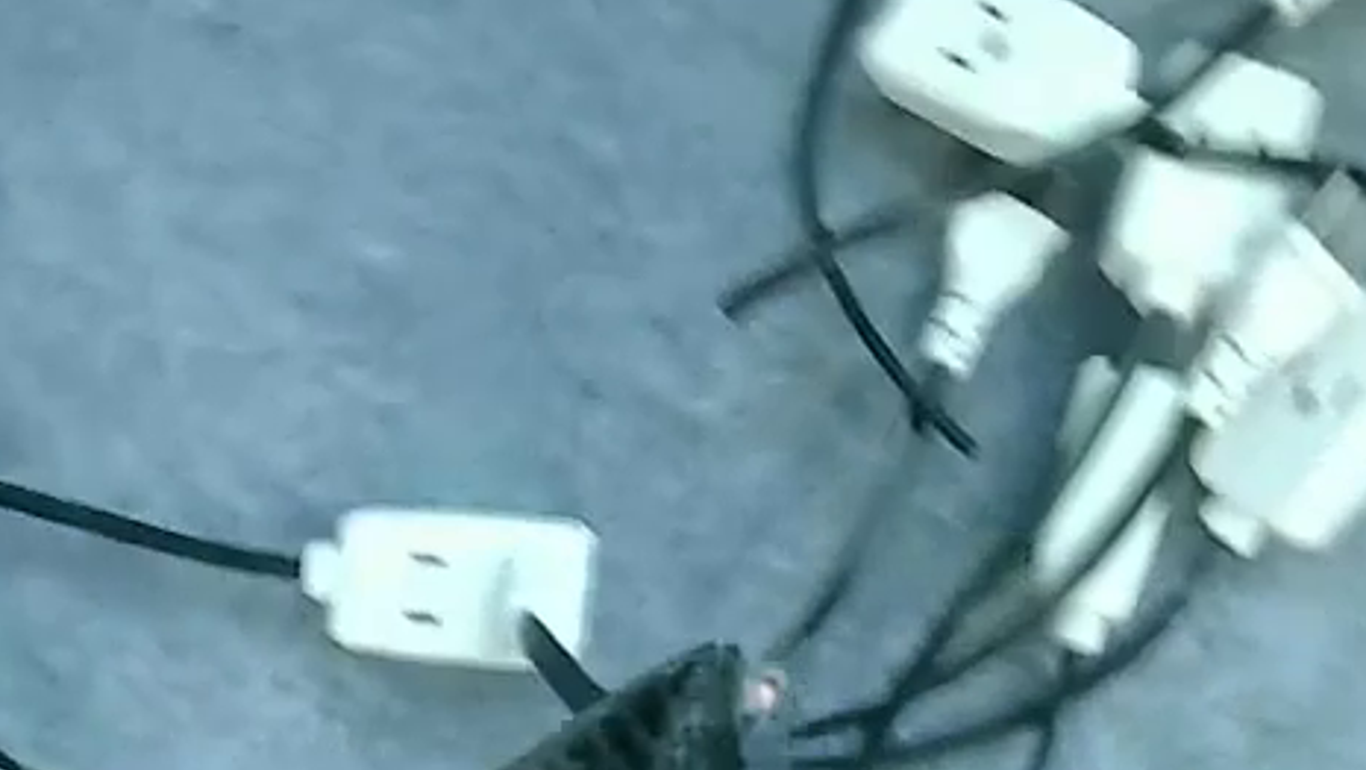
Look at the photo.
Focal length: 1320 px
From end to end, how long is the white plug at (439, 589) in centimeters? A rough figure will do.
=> around 6 centimeters
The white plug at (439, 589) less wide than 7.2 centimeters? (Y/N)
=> Y.
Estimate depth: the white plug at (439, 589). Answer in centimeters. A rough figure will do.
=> The depth is 27 centimeters.
